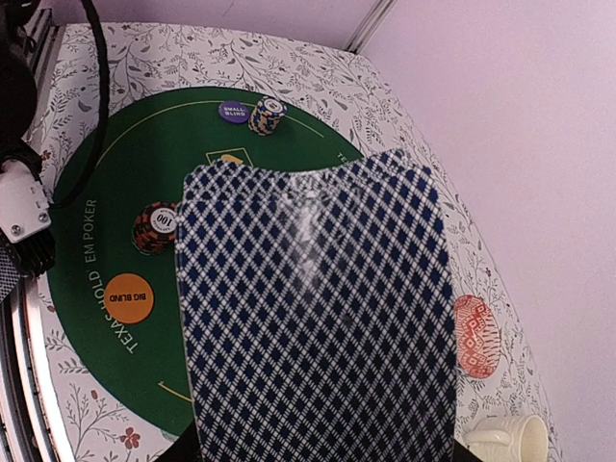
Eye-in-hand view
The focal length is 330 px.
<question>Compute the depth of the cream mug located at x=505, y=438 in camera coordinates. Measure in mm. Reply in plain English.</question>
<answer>I'd estimate 297 mm.</answer>
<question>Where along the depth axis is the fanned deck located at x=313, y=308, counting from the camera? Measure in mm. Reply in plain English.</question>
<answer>69 mm from the camera.</answer>
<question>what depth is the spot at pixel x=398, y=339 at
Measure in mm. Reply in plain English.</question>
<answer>I'd estimate 64 mm.</answer>
